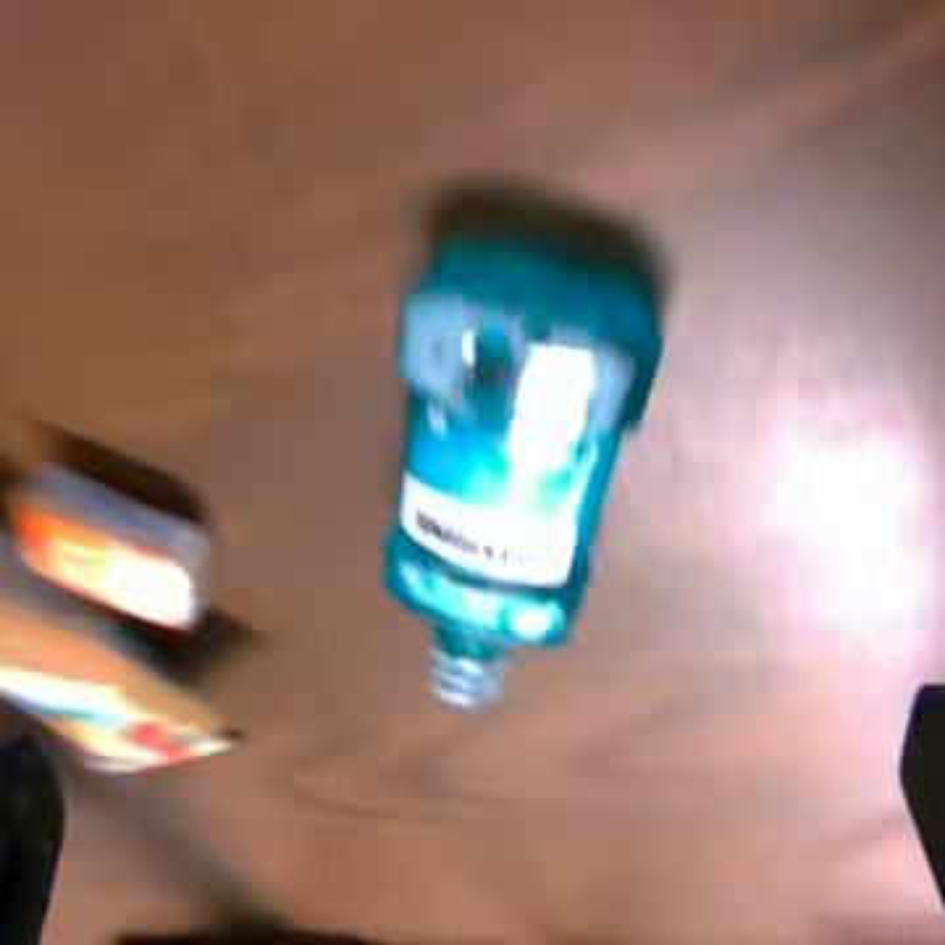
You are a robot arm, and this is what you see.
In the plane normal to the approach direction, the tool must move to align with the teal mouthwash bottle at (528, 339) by 2 cm to the right and 0 cm up.
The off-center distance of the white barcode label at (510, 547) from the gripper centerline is 2 cm to the right.
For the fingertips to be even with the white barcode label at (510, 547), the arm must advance 17 cm.
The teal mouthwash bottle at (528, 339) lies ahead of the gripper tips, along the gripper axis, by 16 cm.
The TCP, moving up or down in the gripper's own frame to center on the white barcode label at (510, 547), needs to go 7 cm down.
